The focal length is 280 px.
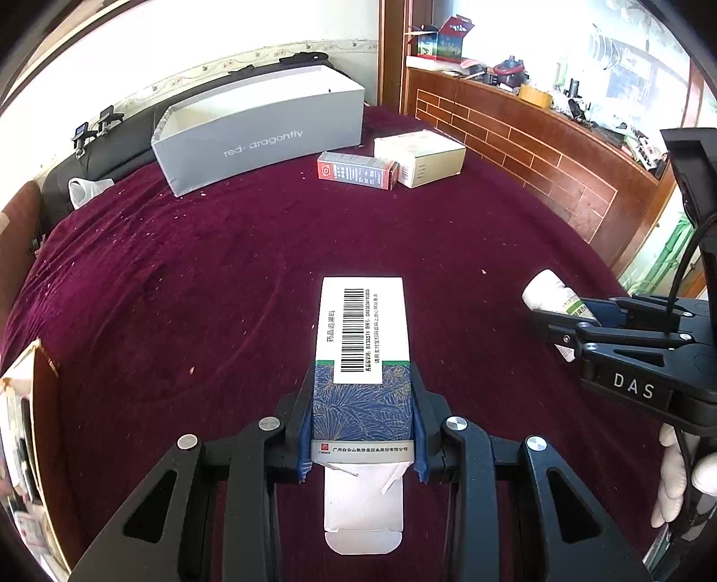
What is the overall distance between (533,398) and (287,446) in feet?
0.537

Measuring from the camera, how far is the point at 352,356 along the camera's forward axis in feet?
0.321

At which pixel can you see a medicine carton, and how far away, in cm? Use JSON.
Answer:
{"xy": [362, 354], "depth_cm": 9.8}

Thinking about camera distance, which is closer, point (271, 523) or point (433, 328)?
point (271, 523)

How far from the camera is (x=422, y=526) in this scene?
0.110 metres

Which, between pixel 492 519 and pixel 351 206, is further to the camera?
pixel 351 206

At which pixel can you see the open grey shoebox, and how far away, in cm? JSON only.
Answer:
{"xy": [265, 143], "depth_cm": 30.5}

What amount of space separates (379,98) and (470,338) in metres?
1.627

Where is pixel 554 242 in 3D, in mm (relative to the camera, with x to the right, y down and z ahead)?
(222, -69, 250)

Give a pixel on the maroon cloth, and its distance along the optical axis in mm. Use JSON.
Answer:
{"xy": [202, 269], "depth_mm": 223}

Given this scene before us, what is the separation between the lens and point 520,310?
0.646ft

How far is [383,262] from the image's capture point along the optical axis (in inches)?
8.92

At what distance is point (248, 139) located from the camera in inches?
11.32

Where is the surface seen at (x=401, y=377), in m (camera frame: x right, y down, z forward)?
(0.015, 0.026, 0.093)

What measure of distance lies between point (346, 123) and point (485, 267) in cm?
27.6

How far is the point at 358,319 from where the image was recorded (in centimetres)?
10.6

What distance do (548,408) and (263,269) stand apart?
0.247 m

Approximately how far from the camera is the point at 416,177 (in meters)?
0.291

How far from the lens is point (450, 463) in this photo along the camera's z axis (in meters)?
0.065

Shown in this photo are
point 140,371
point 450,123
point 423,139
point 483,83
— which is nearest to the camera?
point 140,371
